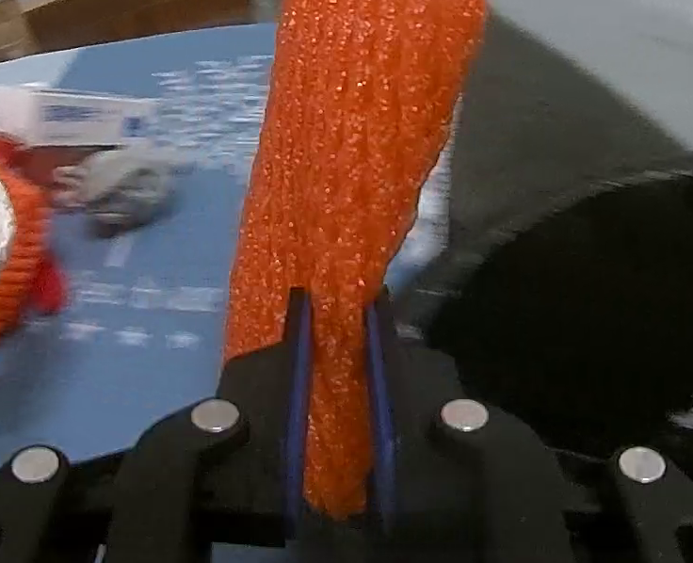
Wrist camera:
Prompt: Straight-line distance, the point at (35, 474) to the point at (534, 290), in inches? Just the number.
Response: 8.9

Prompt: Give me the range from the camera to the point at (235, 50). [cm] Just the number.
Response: 44.1

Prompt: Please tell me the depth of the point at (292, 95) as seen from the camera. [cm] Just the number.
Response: 12.0

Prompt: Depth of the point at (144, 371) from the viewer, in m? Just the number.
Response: 0.246

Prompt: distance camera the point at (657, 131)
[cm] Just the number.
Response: 42.2

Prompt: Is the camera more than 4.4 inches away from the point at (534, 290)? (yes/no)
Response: yes

